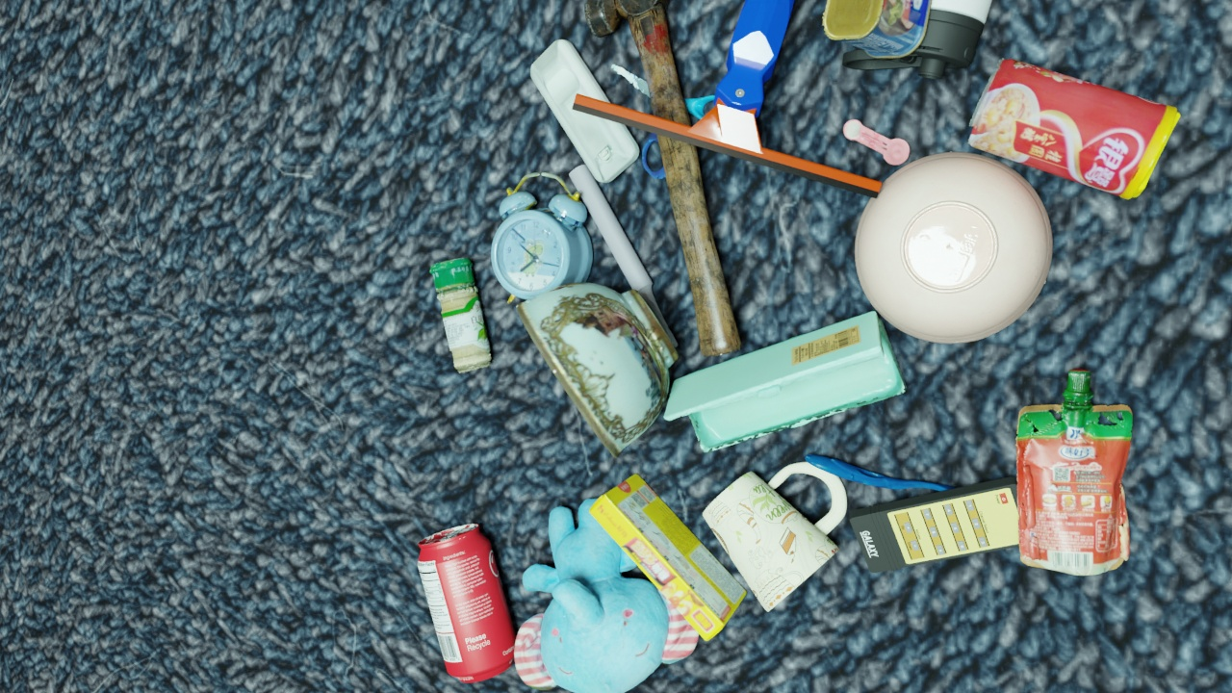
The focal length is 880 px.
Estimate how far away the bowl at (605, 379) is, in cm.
76.3
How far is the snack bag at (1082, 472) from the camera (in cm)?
67.2
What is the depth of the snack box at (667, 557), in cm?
79.4
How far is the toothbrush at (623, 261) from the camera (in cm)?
80.7
